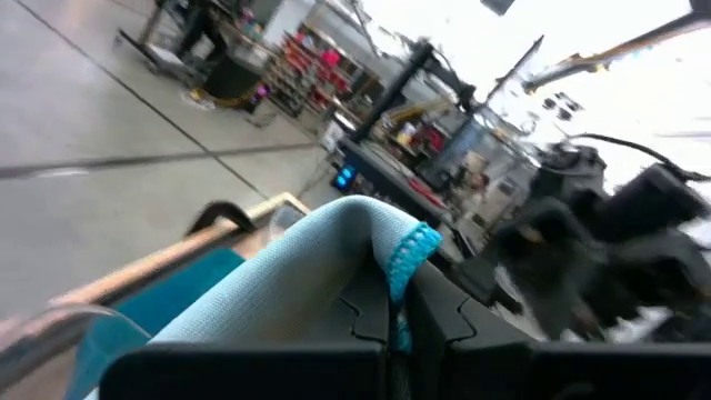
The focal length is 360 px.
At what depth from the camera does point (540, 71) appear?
3.59m

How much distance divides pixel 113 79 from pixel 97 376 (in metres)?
3.50

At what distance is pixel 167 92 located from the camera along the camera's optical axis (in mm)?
3396

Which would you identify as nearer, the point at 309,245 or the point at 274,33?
the point at 309,245

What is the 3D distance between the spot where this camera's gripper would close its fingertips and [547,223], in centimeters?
21.8

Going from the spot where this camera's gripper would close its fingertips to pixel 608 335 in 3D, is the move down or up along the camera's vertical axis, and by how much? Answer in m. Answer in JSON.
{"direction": "down", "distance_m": 0.086}

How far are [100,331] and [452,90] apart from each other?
1106mm

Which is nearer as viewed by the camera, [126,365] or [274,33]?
[126,365]

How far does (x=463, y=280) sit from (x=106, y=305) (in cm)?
52.3

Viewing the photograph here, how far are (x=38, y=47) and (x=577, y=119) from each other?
504.0 cm

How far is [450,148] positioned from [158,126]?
2499 millimetres

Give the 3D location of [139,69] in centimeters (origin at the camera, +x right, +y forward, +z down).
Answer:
(-210.4, 342.5, -129.0)

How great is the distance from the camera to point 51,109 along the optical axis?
2081mm

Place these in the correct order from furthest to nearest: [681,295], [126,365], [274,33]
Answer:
[274,33]
[681,295]
[126,365]

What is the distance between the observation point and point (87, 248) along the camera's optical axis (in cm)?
145.8

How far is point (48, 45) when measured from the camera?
8.929 ft

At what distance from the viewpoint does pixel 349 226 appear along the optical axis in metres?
0.10

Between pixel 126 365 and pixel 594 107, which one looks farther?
pixel 594 107

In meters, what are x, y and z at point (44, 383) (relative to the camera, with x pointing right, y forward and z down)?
(-0.212, 0.241, 0.122)

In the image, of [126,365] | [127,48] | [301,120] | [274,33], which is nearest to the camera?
[126,365]

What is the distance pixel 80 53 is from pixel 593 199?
3.83 m

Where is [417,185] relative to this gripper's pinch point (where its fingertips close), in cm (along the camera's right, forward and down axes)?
(19.3, 114.2, -8.4)

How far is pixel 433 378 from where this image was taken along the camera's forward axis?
0.221 ft

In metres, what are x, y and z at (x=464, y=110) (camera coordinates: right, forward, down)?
(0.334, 1.128, -0.292)

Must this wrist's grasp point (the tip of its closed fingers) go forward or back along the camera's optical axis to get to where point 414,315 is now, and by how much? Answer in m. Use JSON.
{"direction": "back", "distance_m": 0.031}

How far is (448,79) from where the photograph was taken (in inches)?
44.49

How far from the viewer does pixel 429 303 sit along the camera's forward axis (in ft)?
0.24
